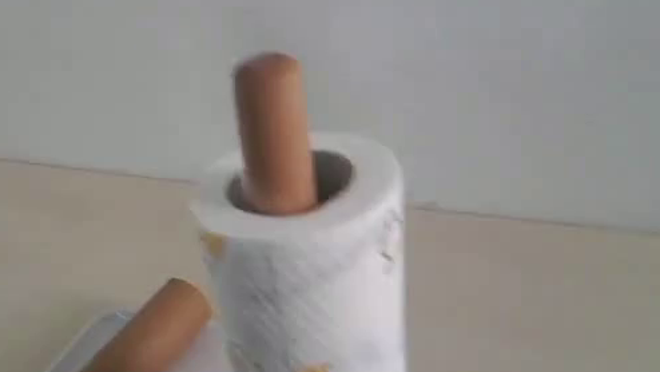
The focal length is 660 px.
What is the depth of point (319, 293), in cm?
24.3
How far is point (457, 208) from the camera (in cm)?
68.3
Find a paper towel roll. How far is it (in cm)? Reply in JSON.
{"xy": [306, 284], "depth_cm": 24.0}
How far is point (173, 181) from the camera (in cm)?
85.6
